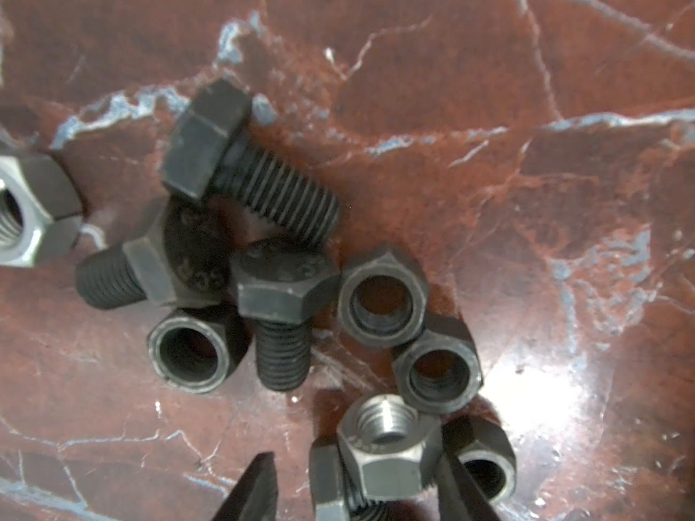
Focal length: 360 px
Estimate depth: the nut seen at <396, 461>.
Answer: 8.1 cm
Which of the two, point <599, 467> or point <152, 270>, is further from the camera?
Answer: point <599, 467>
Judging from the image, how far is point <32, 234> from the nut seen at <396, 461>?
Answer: 9.5 cm
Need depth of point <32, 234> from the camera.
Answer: 8.4 cm
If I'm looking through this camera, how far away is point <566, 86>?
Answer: 7.6 cm
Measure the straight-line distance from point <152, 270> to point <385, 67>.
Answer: 6.2 cm
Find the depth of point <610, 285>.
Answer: 8.7 cm
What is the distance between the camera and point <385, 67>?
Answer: 7.9 cm
